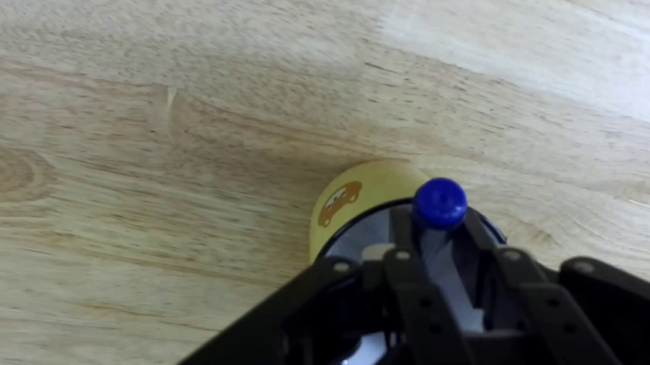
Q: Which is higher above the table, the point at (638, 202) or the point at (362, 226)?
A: the point at (362, 226)
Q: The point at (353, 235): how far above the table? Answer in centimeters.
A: 8.6 cm
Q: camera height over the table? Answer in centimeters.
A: 24.8 cm
